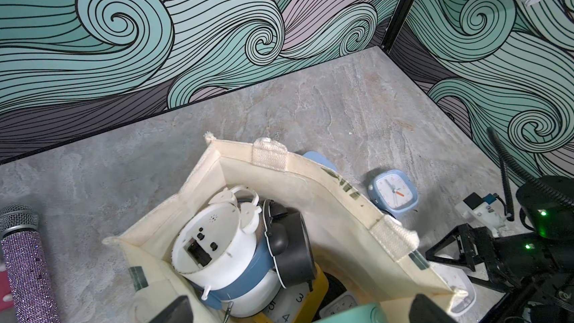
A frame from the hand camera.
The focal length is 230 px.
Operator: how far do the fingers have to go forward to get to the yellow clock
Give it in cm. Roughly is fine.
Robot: 14
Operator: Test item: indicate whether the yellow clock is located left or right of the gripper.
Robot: left
